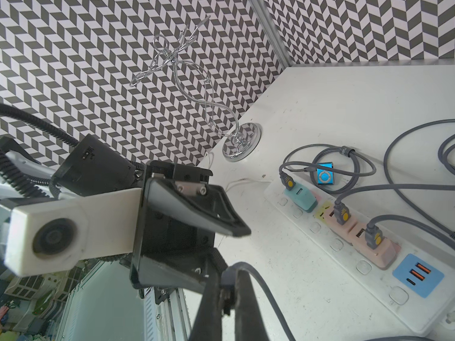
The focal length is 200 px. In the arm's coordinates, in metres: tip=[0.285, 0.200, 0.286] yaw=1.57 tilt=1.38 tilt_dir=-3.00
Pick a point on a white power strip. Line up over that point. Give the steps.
White power strip: at (350, 269)
Where the gripper would land: below the image
Error right in the image ≈ 0.044 m
Error up in the image ≈ 0.094 m
Image right, in the arm's axes = (cos(yaw), sin(yaw)) = (cos(1.57), sin(1.57)) = (0.001, 1.000)
Image up, in the arm's axes = (-sin(yaw), cos(yaw)) = (-1.000, 0.001)
Move = error right × image right + error up × image up = 0.044 × (0.001, 1.000) + 0.094 × (-1.000, 0.001) = (-0.094, 0.044) m
Target = tip + move = (0.285, 0.200) + (-0.094, 0.044) = (0.191, 0.244) m
Distance to move = √((-0.094)² + 0.044²) = 0.104 m
Lined up before moving (within 0.02 m)? 0.104 ≥ 0.02, so no
